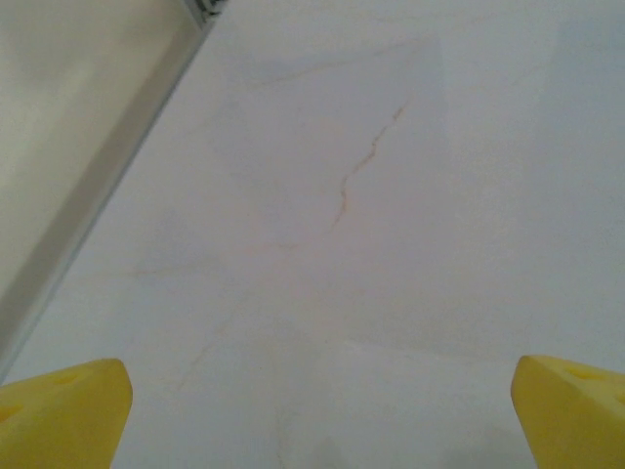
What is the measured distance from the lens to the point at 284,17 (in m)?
0.35

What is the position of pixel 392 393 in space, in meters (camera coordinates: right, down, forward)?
(0.032, 0.064, 0.153)

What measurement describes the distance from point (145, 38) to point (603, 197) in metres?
0.44

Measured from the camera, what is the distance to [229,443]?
16.3 cm

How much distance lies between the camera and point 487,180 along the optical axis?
7.52 inches

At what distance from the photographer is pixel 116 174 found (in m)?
0.32

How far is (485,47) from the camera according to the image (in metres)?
0.24

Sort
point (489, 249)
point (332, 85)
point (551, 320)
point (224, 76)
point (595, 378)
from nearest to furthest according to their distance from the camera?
point (595, 378), point (551, 320), point (489, 249), point (332, 85), point (224, 76)

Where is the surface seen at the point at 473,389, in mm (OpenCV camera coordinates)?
(61, 59, 145)

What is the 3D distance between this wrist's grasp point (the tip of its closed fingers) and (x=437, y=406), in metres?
0.08

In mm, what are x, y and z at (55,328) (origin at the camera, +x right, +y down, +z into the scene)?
(-157, 58, 232)

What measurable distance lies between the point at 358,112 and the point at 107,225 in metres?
0.19

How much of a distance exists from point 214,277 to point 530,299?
0.15 meters

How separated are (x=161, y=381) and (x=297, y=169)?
0.457ft

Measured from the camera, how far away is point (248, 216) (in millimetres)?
230

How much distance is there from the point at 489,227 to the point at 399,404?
8.9cm

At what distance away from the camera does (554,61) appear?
0.22m

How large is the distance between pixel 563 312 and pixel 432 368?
5.6cm

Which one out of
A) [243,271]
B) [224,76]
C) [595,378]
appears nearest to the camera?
[595,378]

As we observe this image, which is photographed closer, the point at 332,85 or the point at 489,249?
the point at 489,249

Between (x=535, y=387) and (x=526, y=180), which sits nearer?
(x=535, y=387)

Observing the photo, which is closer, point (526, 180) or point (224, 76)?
point (526, 180)

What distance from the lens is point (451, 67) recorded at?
0.803 ft

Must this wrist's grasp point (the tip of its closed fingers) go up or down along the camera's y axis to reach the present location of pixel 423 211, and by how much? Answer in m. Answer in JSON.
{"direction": "up", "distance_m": 0.046}

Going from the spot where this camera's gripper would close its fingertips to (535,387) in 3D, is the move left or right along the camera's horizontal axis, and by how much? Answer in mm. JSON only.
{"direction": "right", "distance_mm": 48}

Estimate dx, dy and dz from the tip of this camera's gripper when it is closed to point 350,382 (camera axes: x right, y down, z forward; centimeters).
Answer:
(1.4, 2.8, 6.7)

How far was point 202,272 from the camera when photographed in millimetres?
218
